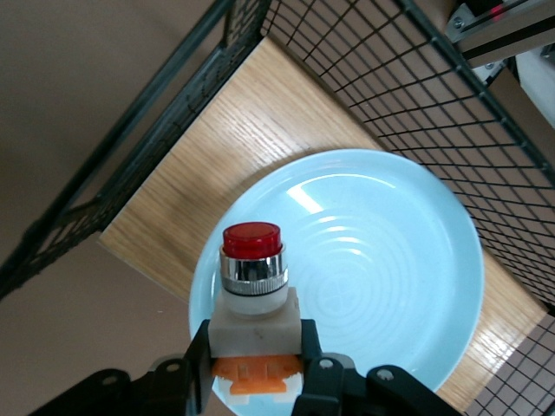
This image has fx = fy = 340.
point (496, 81) observed depth: 15.9 inches
depth reading for point (177, 227): 7.7 inches
viewer distance to point (35, 232): 4.0 inches
dist point (92, 262) to point (298, 88): 11.1 inches
point (92, 262) depth value: 13.6 inches
d(point (154, 55), point (496, 81)): 15.5 inches
range delta point (298, 88) minus point (251, 243): 2.9 inches
